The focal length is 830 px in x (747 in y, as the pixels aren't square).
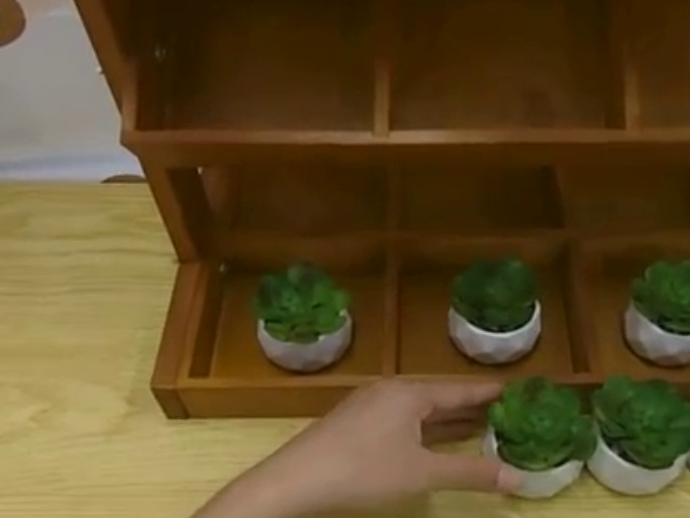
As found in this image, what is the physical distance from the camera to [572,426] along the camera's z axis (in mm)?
476

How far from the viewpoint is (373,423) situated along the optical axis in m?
0.432

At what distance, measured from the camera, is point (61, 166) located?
0.709 m

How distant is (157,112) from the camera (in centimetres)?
48.6

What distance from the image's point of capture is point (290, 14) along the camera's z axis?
1.565ft

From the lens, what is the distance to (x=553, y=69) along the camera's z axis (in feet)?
1.503

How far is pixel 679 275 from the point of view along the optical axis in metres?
0.533

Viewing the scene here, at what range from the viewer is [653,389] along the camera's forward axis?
484 millimetres
